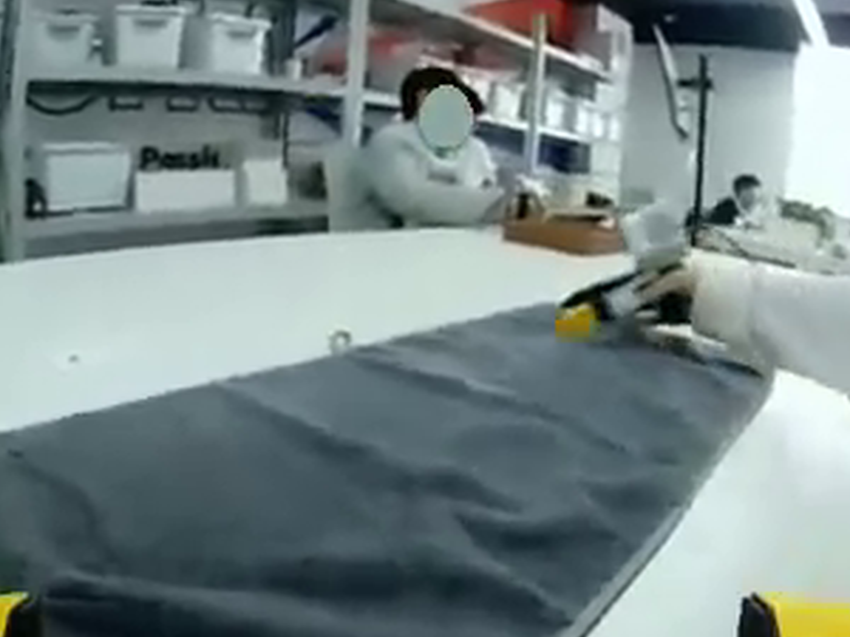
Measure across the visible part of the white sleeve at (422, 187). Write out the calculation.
Physical size: about 42.3 cm
Opposite edges: (365, 154), (482, 223)
Size in the image = sqrt((482 - 365)^2 + (223 - 154)^2) = 136 px
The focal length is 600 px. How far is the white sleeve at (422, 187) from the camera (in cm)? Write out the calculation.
Distance from the camera = focal length * physical size / size in the image = 600 * 42.3 / 136 = 186.6 cm
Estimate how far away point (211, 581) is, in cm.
23.6
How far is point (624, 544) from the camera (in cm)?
28.0
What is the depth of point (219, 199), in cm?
261.0
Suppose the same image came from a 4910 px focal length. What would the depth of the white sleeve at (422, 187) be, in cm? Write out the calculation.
Distance from the camera = focal length * physical size / size in the image = 4910 * 42.3 / 136 = 1527.2 cm
